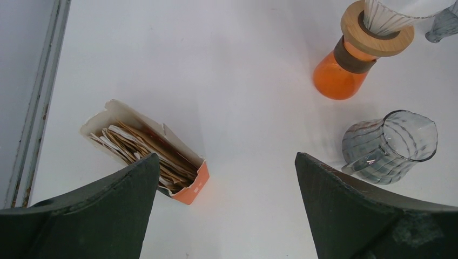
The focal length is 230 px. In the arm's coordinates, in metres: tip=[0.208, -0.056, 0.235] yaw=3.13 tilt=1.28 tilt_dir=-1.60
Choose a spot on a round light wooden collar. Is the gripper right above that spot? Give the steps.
Round light wooden collar: pixel (379, 48)
Spot straight below the gripper: (223, 200)
Error right in the image ≈ 0.208 m
Error up in the image ≈ 0.179 m
Image right, in the arm's axes = (cos(yaw), sin(yaw)) = (cos(3.13), sin(3.13)) = (-1.000, 0.012)
Image up, in the arm's axes = (-sin(yaw), cos(yaw)) = (-0.012, -1.000)
Move = error right × image right + error up × image up = 0.208 × (-1.000, 0.012) + 0.179 × (-0.012, -1.000) = (-0.210, -0.177) m
Goal = tip + move = (0.208, -0.056) + (-0.210, -0.177) = (-0.002, -0.233) m
Length of the move = √((-0.210)² + (-0.177)²) = 0.275 m
Lined up (within 0.02 m)? 0.275 ≥ 0.02, so no
